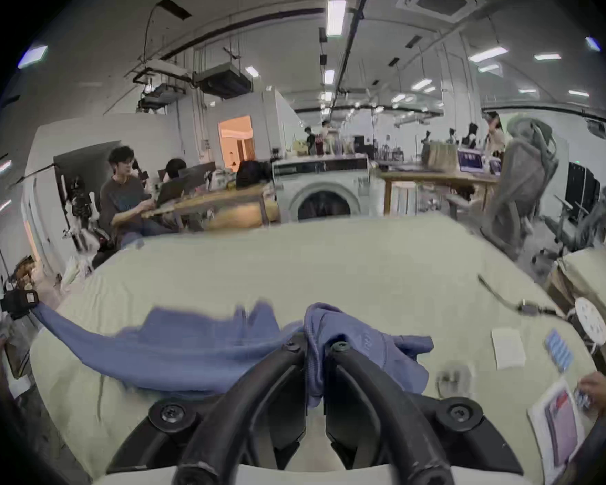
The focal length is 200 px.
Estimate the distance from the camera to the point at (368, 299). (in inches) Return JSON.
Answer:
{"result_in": 16.2}
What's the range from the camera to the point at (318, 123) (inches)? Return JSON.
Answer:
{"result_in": 264.6}
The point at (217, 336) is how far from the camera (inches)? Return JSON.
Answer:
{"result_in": 12.5}
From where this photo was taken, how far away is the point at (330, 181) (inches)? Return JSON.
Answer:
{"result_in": 44.8}
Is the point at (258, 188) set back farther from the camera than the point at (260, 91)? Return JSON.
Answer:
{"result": false}
